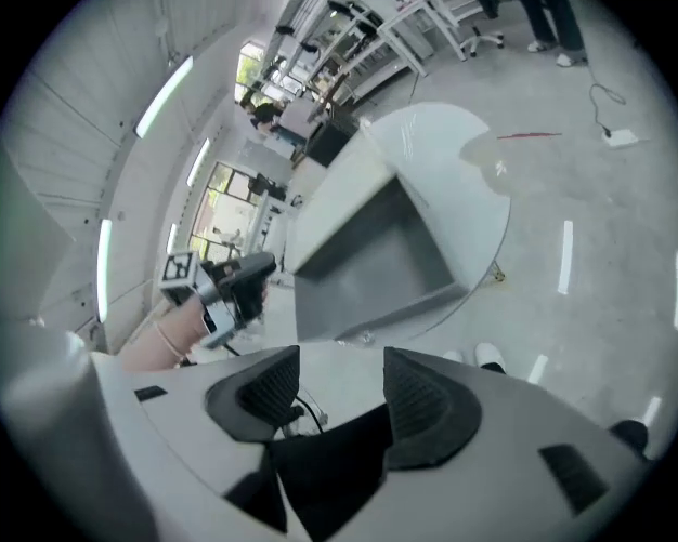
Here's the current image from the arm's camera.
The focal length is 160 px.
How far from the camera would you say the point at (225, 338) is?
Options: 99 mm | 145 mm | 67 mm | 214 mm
214 mm
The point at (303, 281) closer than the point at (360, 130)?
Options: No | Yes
No
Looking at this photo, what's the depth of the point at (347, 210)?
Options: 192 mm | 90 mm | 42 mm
192 mm
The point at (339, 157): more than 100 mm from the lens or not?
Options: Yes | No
Yes
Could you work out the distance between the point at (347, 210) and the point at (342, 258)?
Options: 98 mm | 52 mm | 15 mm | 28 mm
98 mm
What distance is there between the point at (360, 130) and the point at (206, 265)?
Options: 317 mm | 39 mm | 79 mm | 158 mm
317 mm
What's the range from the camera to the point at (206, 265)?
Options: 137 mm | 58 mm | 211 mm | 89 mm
211 mm
